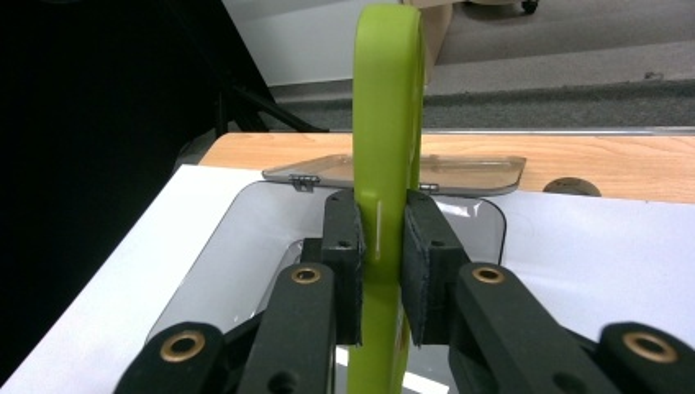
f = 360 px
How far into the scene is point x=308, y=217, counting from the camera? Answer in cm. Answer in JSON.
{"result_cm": 36.4}

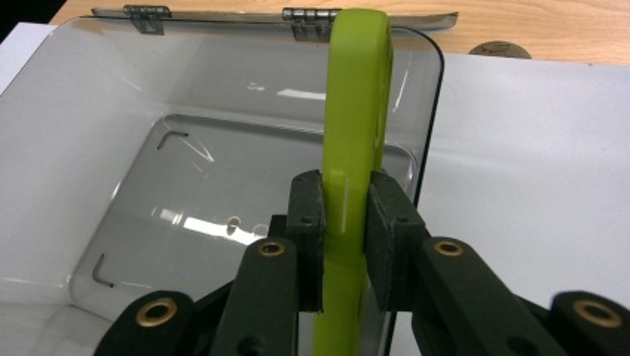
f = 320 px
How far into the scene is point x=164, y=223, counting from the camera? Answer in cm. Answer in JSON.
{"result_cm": 23.8}

